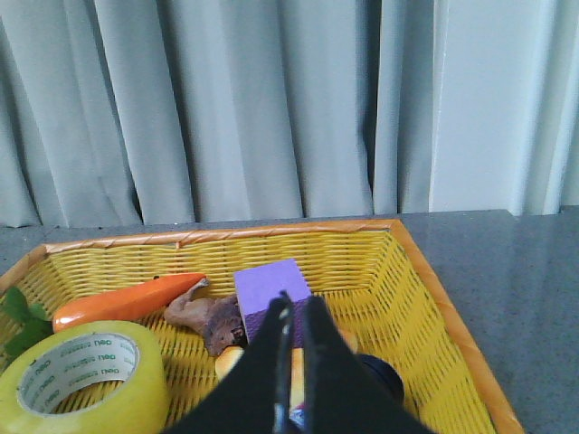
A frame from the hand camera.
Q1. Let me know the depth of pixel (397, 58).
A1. 561 millimetres

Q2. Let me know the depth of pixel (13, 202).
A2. 660 millimetres

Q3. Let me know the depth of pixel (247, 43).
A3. 553 millimetres

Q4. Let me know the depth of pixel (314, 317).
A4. 98 millimetres

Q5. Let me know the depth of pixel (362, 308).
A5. 442 millimetres

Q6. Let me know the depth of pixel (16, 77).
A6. 610 millimetres

